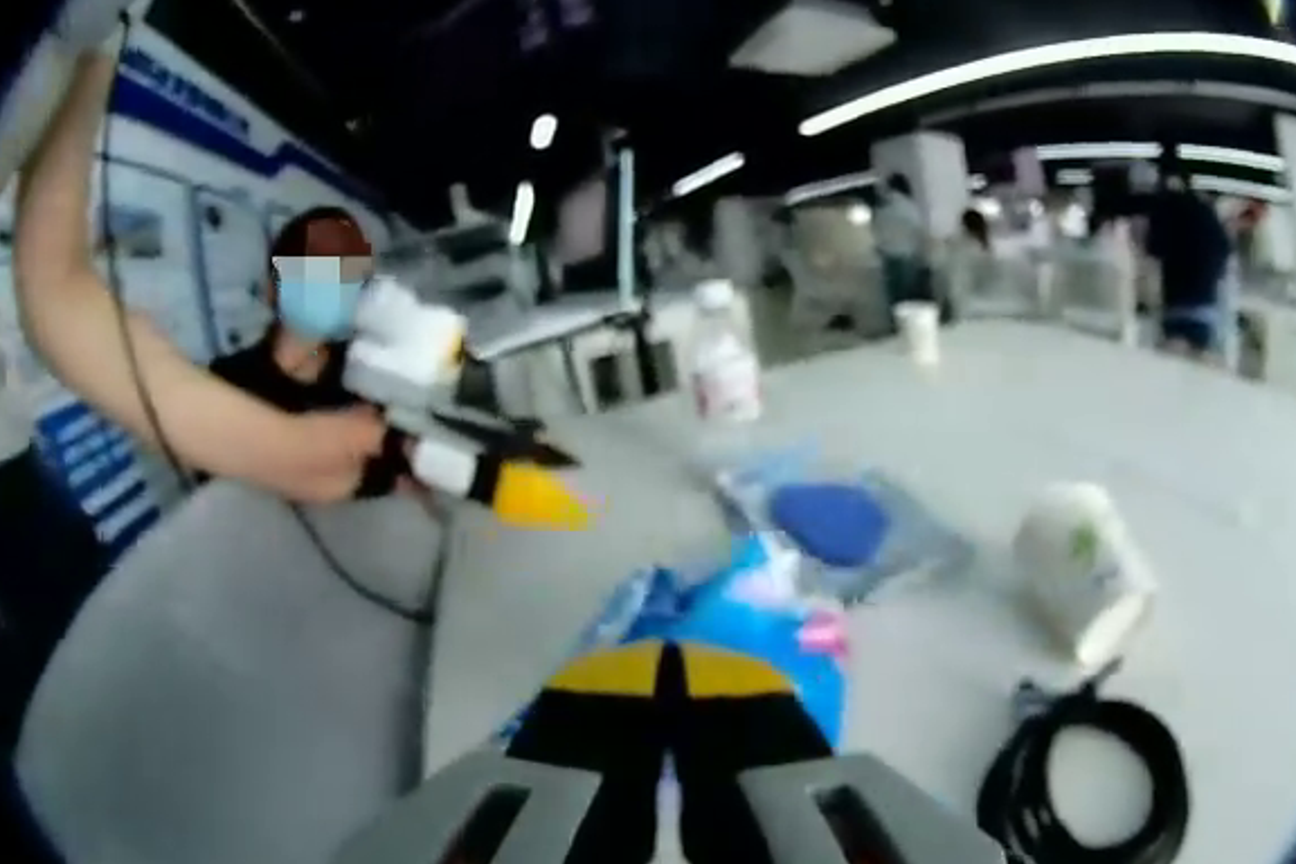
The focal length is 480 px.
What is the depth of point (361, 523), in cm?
32.5
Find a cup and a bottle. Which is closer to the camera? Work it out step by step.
Cup: at (919, 320), depth ≈ 69.3 cm
Bottle: at (723, 354), depth ≈ 39.4 cm
Depths: 39.4 < 69.3
Answer: bottle
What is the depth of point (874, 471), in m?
0.372
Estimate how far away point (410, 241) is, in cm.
409.1
